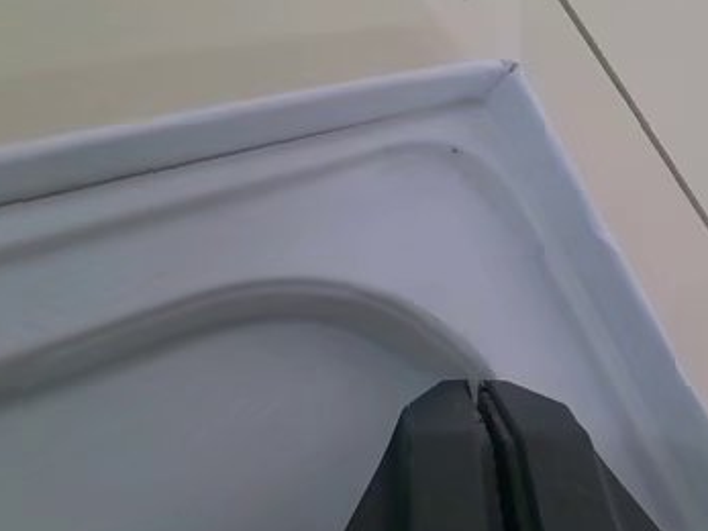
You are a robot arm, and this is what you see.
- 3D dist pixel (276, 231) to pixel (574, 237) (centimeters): 5.2
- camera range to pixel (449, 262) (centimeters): 12.0
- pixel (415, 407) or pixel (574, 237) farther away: pixel (574, 237)
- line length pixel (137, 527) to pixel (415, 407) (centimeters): 3.3
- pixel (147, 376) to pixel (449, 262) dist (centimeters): 4.9
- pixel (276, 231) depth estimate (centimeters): 10.7
